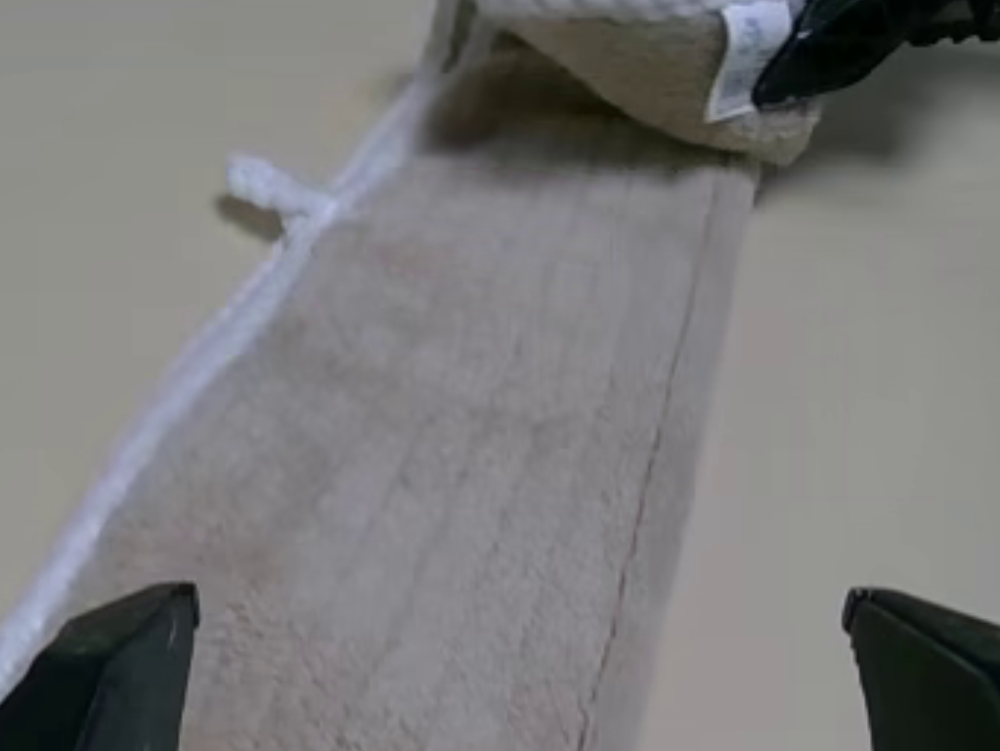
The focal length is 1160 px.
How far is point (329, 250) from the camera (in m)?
0.319
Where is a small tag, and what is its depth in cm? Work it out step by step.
Location: (755, 24)
Endpoints: (741, 112), (759, 2)
Apparent size = √((759 - 741)² + (112 - 2)²) = 111 px
Actual size ≈ 3.2 cm
Depth = focal length × actual size / apparent size = 1160 × 3.2 / 111 = 33.4 cm
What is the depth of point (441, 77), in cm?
40.5
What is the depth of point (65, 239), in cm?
33.6
